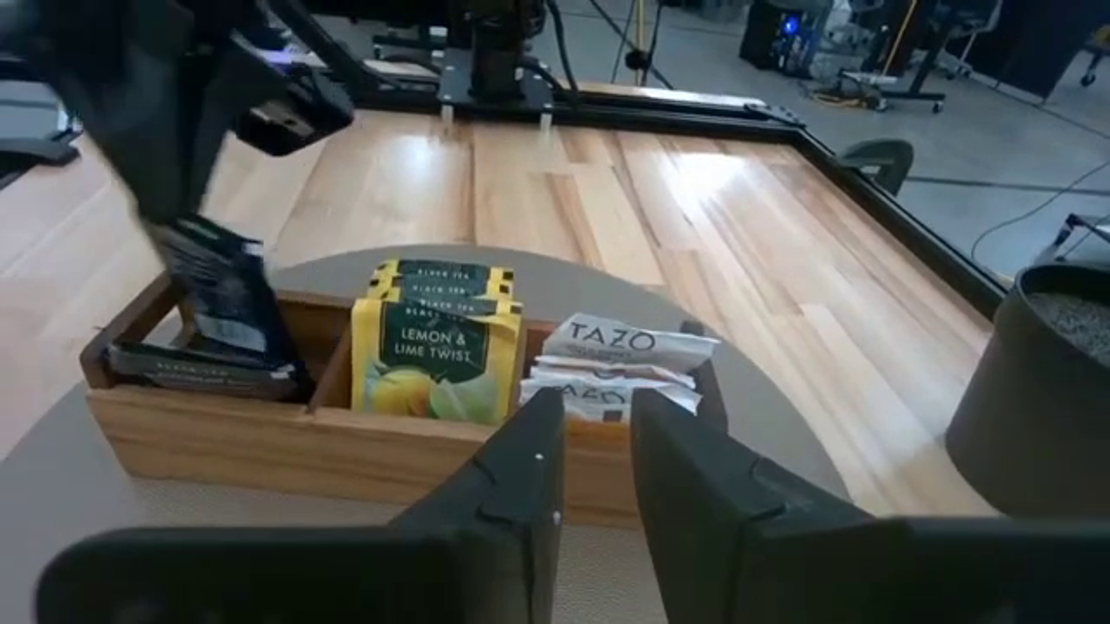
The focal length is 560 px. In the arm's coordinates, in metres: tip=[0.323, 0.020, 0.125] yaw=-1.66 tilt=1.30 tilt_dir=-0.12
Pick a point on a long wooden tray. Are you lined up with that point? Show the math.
Long wooden tray: pixel (347, 455)
Spot straight below the gripper: below the picture
Offset right in the picture ≈ -0.078 m
Offset up in the picture ≈ 0.067 m
Picture right, in the arm's axes = (cos(yaw), sin(yaw)) = (cos(-1.66), sin(-1.66)) = (-0.089, -0.996)
Picture up, in the arm's axes = (-sin(yaw), cos(yaw)) = (0.996, -0.089)
Move = offset right * picture right + offset up * picture up = -0.078 * (-0.089, -0.996) + 0.067 * (0.996, -0.089) = (0.074, 0.072) m
Goal = tip + move = (0.323, 0.020) + (0.074, 0.072) = (0.397, 0.092) m
Distance to move = sqrt(0.074^2 + 0.072^2) = 0.103 m
Lined up (within 0.02 m)? 0.103 >= 0.02, so no
